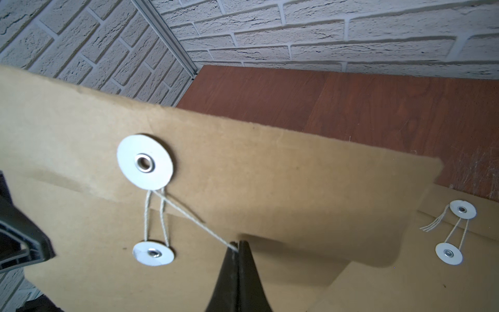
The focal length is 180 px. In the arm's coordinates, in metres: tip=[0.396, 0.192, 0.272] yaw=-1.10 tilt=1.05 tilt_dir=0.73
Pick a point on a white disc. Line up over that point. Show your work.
White disc: at (144, 160)
Where the gripper would land: (303, 260)
Error right in the image ≈ -0.020 m
Error up in the image ≈ 0.029 m
Image right, in the arm's axes = (cos(yaw), sin(yaw)) = (cos(-1.10), sin(-1.10)) = (0.454, -0.891)
Image up, in the arm's axes = (-sin(yaw), cos(yaw)) = (0.891, 0.454)
Move = error right * image right + error up * image up = -0.020 * (0.454, -0.891) + 0.029 * (0.891, 0.454) = (0.017, 0.031) m
Goal = tip + move = (0.396, 0.192) + (0.017, 0.031) = (0.413, 0.223) m
Distance to move = sqrt(0.017^2 + 0.031^2) = 0.035 m
Lined up before the move (within 0.02 m)? 0.035 >= 0.02, so no
